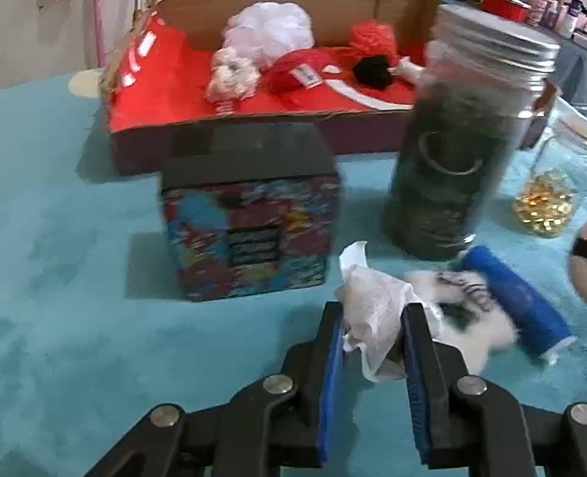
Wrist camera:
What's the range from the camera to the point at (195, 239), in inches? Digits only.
5.6

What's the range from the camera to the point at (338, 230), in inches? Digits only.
8.2

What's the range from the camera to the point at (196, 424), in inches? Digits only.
3.0

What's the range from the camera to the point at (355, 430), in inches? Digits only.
5.1

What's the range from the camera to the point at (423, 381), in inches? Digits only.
3.1

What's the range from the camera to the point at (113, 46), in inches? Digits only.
43.1

